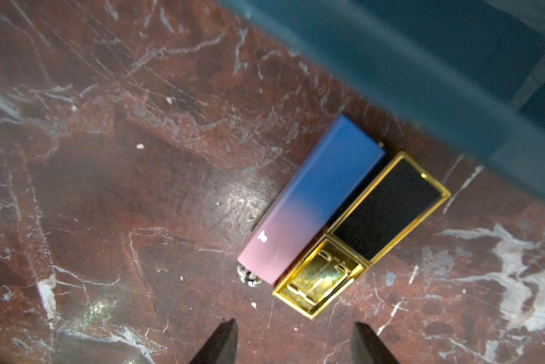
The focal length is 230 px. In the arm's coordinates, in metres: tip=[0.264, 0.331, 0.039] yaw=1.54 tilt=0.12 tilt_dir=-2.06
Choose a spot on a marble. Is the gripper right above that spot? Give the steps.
Marble: pixel (117, 174)
Going straight down, the gripper lands at: (295, 312)
Offset right in the image ≈ -0.090 m
Offset up in the image ≈ 0.052 m
Image right, in the arm's axes = (cos(yaw), sin(yaw)) = (cos(1.54), sin(1.54)) = (0.031, 1.000)
Image up, in the arm's axes = (-sin(yaw), cos(yaw)) = (-1.000, 0.031)
Move = offset right · image right + offset up · image up = -0.090 · (0.031, 1.000) + 0.052 · (-1.000, 0.031) = (-0.055, -0.088) m
Target = tip + move = (0.264, 0.331) + (-0.055, -0.088) = (0.209, 0.243) m
Length of the move = √((-0.055)² + (-0.088)²) = 0.104 m
Lined up (within 0.02 m)? 0.104 ≥ 0.02, so no
